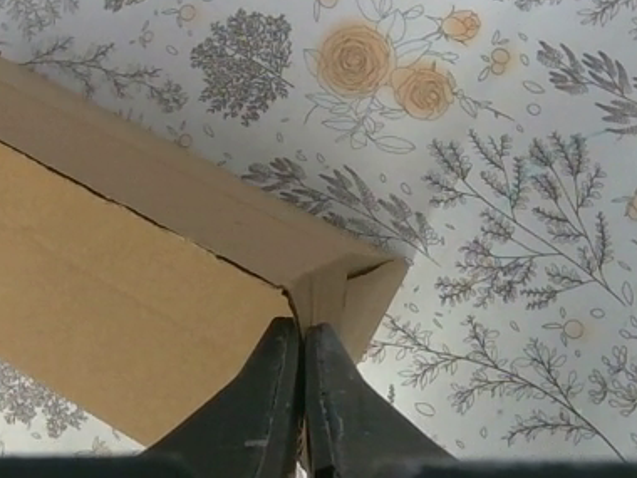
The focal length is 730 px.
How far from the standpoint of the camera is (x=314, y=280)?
19.1 cm

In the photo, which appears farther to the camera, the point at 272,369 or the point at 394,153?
the point at 394,153

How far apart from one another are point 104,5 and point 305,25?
11.9 cm

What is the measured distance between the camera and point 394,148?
378 mm

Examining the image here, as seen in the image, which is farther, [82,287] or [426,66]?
[426,66]

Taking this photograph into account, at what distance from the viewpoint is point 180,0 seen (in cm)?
40.6

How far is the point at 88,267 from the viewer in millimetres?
197

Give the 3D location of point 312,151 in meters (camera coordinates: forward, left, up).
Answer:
(0.385, 0.003, 0.046)

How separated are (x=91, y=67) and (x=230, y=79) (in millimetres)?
83

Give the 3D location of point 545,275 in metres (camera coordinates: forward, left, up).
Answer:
(0.360, -0.112, -0.018)

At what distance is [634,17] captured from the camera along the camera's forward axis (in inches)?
14.31

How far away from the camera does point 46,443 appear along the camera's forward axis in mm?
397

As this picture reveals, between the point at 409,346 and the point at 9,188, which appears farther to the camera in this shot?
the point at 409,346

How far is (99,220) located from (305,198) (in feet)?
0.65

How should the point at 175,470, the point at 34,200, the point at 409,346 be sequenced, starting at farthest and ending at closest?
1. the point at 409,346
2. the point at 34,200
3. the point at 175,470

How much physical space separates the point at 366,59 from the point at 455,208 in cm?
9.2

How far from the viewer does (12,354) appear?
0.685ft

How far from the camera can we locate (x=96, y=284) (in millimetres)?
197

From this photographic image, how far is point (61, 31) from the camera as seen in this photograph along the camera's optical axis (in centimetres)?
41.6

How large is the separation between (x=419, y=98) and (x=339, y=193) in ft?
0.21

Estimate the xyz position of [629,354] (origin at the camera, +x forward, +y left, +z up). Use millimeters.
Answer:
(350, -150, -56)

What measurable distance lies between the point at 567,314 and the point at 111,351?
0.24 metres

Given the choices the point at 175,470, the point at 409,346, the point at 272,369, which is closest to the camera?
the point at 175,470
